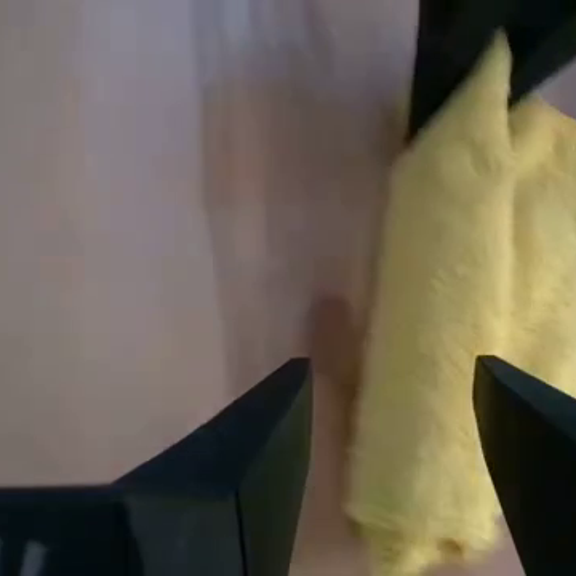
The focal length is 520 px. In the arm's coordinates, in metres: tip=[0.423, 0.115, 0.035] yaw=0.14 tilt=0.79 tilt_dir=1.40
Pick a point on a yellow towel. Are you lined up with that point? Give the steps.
Yellow towel: at (549, 258)
Spot straight below the gripper: (336, 411)
Error right in the picture ≈ 0.086 m
Error up in the picture ≈ 0.063 m
Picture right, in the arm's axes = (cos(yaw), sin(yaw)) = (cos(0.14), sin(0.14)) = (0.990, 0.140)
Picture up, in the arm's axes = (-sin(yaw), cos(yaw)) = (-0.140, 0.990)
Move = error right · picture right + error up · picture up = 0.086 · (0.990, 0.140) + 0.063 · (-0.140, 0.990) = (0.076, 0.074) m
New position = tip + move = (0.423, 0.115) + (0.076, 0.074) = (0.499, 0.189) m
Distance to move = √(0.076² + 0.074²) = 0.106 m
Lined up (within 0.02 m)? 0.106 ≥ 0.02, so no
